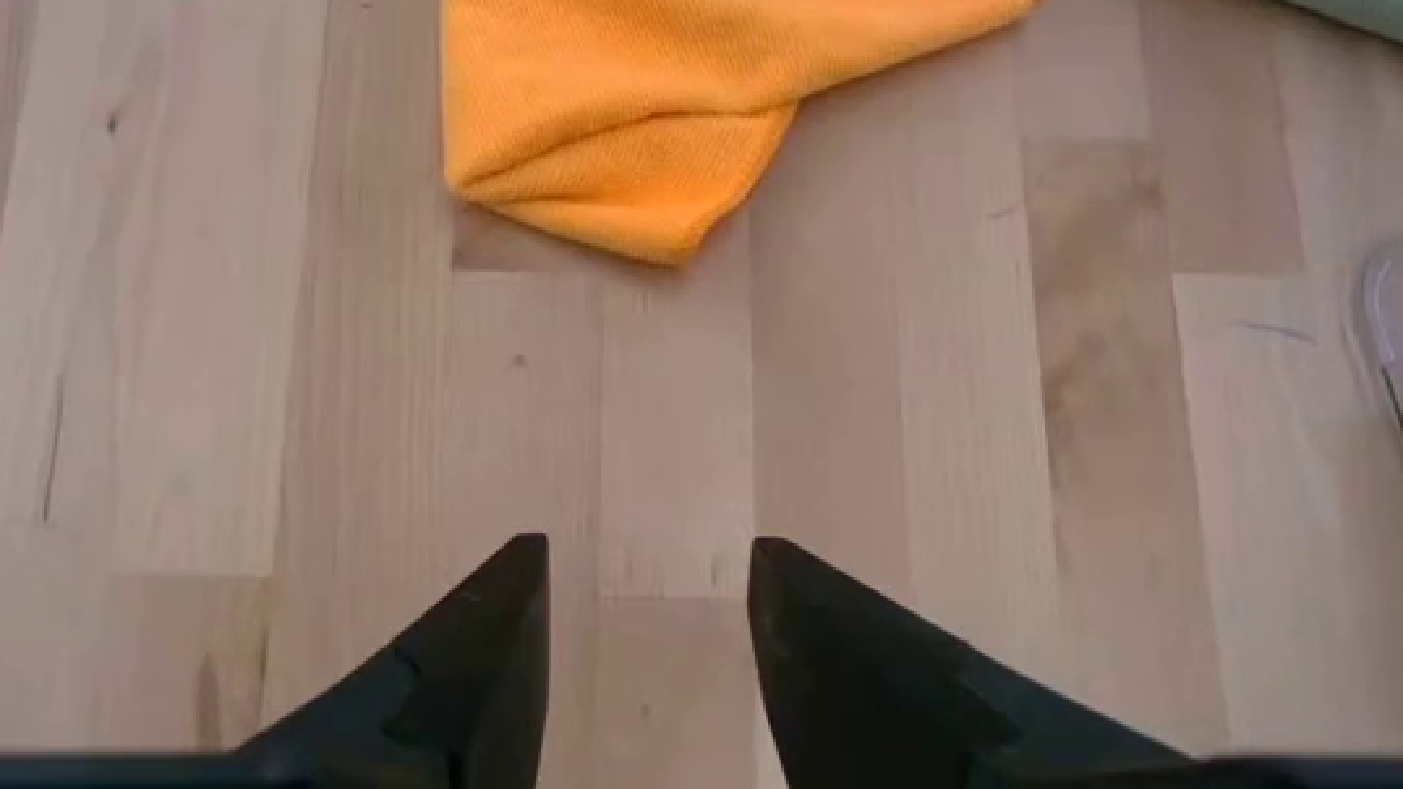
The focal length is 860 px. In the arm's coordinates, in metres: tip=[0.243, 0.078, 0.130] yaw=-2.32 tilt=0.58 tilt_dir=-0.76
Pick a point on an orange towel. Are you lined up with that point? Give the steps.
Orange towel: pixel (667, 77)
Spot straight below the gripper: (623, 602)
Offset right in the image ≈ 0.015 m
Offset up in the image ≈ 0.164 m
Image right, in the arm's axes = (cos(yaw), sin(yaw)) = (cos(-2.32), sin(-2.32)) = (-0.681, -0.732)
Image up, in the arm's axes = (-sin(yaw), cos(yaw)) = (0.732, -0.681)
Move = offset right × image right + offset up × image up = 0.015 × (-0.681, -0.732) + 0.164 × (0.732, -0.681) = (0.110, -0.123) m
New position = tip + move = (0.243, 0.078) + (0.110, -0.123) = (0.353, -0.045) m
Distance to move = √(0.110² + (-0.123)²) = 0.165 m
Lined up (within 0.02 m)? 0.165 ≥ 0.02, so no
